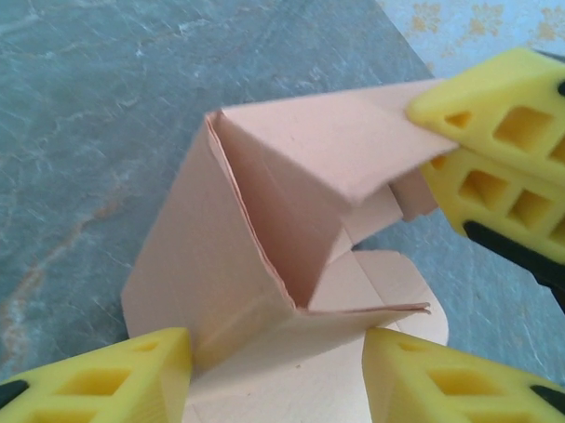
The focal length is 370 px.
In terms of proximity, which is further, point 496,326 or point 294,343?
point 496,326

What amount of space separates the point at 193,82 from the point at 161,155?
7.0 cm

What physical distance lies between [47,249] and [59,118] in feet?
0.219

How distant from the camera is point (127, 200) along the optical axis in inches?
6.75

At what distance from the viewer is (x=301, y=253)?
0.074 m

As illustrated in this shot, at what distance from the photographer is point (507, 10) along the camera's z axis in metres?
0.567

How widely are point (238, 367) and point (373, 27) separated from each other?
557 millimetres

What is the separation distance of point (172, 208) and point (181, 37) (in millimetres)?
201

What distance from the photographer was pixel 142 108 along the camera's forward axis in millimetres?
203

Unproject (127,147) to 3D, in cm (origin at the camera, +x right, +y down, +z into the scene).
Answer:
(-8.0, -3.3, 18.5)

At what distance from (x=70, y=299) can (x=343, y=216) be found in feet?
0.397

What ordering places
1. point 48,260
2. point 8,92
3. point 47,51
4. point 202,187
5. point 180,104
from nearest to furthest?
point 202,187 < point 48,260 < point 8,92 < point 47,51 < point 180,104

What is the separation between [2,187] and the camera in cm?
14.1

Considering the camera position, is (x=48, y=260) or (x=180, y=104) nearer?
(x=48, y=260)

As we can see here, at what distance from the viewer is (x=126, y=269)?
6.16 inches

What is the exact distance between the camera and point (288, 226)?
0.076 metres

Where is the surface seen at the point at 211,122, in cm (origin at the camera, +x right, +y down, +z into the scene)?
(-1.6, -2.0, 8.2)

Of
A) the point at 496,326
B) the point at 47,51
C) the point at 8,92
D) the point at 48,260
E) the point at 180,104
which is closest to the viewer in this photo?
the point at 48,260

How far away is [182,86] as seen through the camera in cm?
23.1

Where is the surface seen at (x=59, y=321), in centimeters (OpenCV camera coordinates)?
(-8.3, 4.1, 13.2)

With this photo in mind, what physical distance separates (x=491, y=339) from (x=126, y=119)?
33.4 cm

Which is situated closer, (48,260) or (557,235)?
(557,235)

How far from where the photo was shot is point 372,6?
23.11 inches
